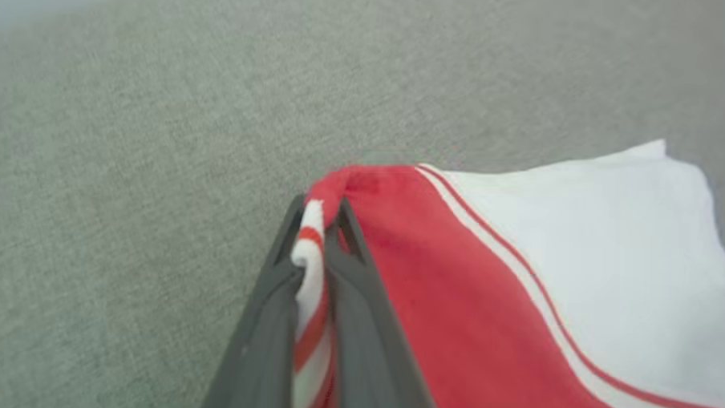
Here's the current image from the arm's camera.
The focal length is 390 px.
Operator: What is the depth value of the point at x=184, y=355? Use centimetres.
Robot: about 11.4 cm
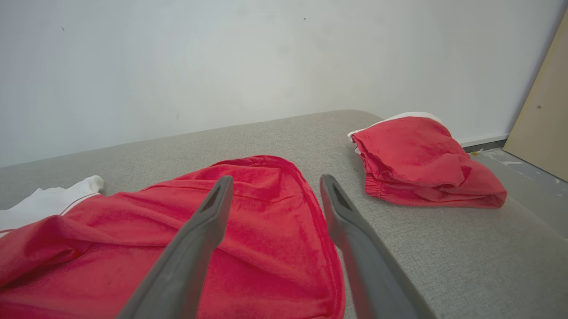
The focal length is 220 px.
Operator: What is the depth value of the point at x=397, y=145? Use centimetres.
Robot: about 26.5 cm
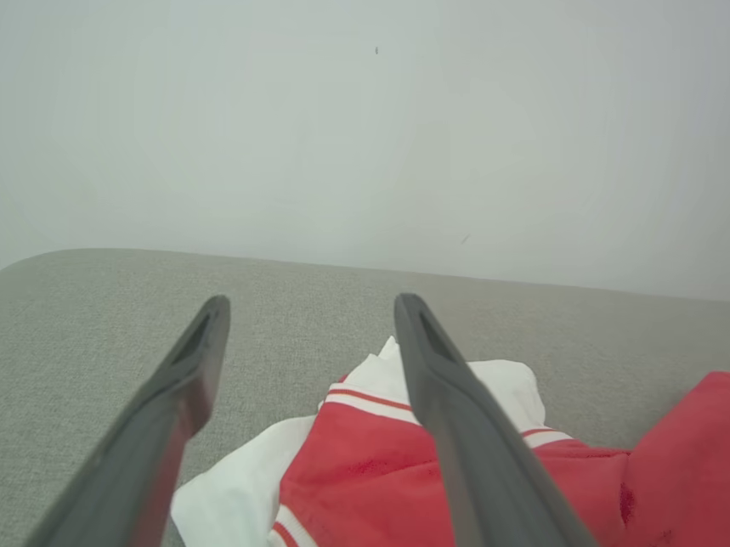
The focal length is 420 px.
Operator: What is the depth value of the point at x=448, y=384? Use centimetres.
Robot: about 8.2 cm
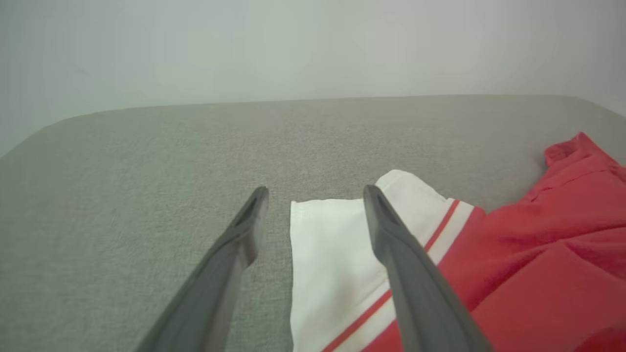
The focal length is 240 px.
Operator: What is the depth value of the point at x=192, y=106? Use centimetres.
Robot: about 34.2 cm
